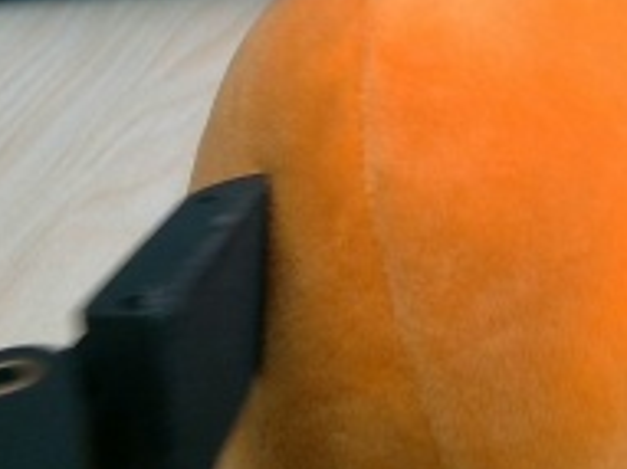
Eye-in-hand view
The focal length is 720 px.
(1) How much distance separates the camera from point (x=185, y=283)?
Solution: 0.071 meters.
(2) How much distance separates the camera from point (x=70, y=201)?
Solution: 0.224 meters.
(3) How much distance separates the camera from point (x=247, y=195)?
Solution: 0.088 meters.
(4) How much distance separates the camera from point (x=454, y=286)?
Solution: 0.076 meters.
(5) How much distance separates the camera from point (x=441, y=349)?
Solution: 0.075 meters.
